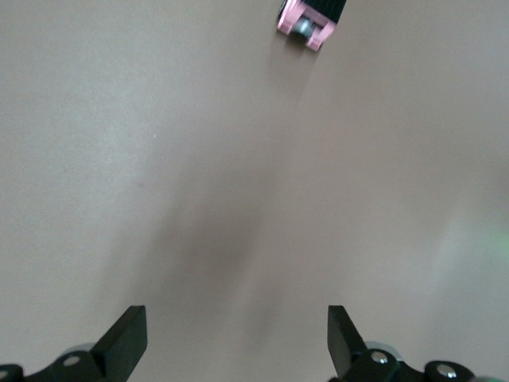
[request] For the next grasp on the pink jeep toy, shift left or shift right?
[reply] right
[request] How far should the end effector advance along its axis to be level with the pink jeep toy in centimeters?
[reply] 14.6 cm
